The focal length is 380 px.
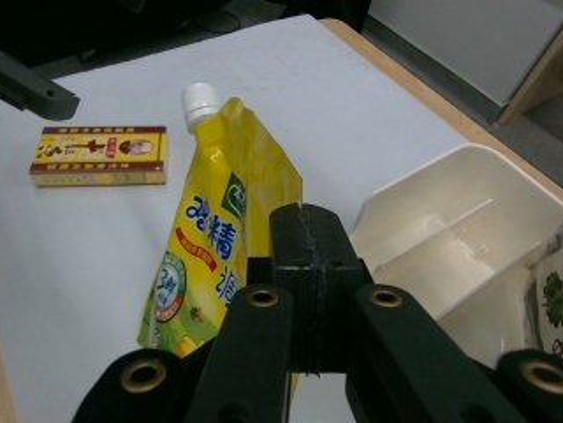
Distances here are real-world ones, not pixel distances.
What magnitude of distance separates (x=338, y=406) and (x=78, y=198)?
0.940ft

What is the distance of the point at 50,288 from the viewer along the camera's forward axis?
0.30 m

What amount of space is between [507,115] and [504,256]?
1304mm

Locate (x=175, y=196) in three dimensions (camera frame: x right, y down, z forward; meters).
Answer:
(-0.102, -0.014, 0.362)

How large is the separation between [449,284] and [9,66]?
13.37 inches

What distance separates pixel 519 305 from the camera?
32.8 centimetres

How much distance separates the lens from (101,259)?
31.6 centimetres

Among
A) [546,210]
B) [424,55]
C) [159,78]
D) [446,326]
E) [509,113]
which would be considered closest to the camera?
[546,210]

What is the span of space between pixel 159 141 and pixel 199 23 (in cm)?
147.1

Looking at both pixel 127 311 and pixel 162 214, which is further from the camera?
pixel 162 214

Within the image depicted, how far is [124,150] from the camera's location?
360mm

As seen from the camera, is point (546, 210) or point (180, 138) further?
point (180, 138)

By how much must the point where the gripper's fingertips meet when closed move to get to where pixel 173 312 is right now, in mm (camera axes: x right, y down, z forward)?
(-65, 48, 99)

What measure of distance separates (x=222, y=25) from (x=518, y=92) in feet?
3.85

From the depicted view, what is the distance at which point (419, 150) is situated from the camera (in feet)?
1.42

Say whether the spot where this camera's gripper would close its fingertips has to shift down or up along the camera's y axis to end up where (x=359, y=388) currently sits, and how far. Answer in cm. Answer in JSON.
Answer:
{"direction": "down", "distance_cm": 2.5}

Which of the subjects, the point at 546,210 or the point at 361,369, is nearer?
the point at 361,369

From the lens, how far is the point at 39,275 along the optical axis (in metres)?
0.30

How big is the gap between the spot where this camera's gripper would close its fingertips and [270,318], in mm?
48

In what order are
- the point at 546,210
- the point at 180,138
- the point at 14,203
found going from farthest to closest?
1. the point at 180,138
2. the point at 14,203
3. the point at 546,210

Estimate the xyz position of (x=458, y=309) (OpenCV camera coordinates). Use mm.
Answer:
(146, 81, 321)

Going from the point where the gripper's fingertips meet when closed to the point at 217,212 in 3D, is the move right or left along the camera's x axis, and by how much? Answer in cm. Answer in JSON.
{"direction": "left", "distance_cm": 3.7}

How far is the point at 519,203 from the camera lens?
0.30 meters

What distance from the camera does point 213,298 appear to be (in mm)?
201

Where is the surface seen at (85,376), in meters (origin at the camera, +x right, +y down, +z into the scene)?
(-0.139, 0.117, 0.263)

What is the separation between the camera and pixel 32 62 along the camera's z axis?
1328mm

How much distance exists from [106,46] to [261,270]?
1.64 meters
